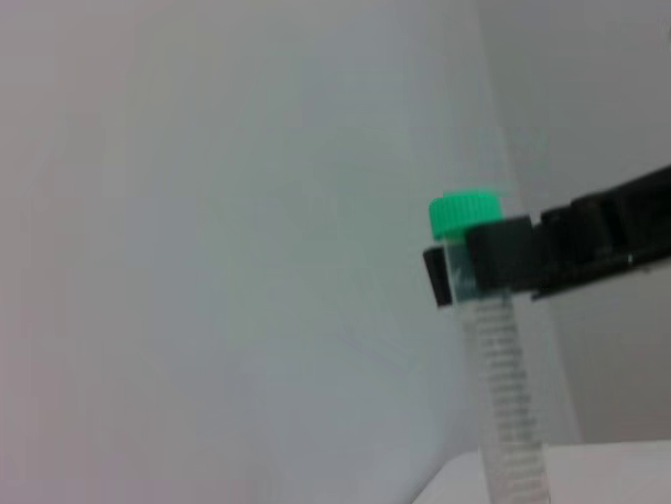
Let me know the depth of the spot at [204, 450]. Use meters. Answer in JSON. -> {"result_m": 0.309}
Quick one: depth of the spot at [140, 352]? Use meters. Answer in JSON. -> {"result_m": 0.291}
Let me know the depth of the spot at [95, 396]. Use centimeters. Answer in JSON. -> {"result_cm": 27.1}
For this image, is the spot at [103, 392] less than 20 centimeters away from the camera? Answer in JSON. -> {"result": false}
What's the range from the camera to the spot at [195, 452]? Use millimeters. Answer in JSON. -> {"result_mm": 304}
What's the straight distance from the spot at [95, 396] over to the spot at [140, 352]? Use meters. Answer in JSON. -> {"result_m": 0.028}
